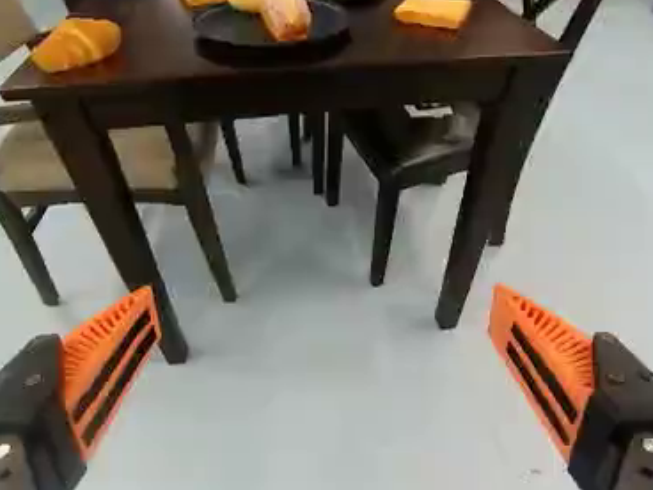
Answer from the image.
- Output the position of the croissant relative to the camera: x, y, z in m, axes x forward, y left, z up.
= (0.570, 0.333, 0.229)
